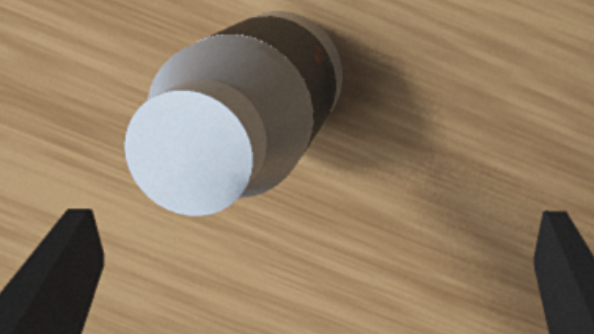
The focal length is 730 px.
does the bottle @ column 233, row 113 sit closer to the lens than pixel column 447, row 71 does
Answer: yep
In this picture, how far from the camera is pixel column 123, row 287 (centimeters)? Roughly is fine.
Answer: ~30 centimetres
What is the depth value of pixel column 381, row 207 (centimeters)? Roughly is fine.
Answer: ~26 centimetres
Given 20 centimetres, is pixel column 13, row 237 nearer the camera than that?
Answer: nope
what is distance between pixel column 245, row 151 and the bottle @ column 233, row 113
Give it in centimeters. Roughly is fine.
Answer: ~1 centimetre
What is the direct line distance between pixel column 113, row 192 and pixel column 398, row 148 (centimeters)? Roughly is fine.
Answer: ~11 centimetres
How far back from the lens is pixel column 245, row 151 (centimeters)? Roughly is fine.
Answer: ~17 centimetres
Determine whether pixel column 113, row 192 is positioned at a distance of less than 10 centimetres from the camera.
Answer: nope
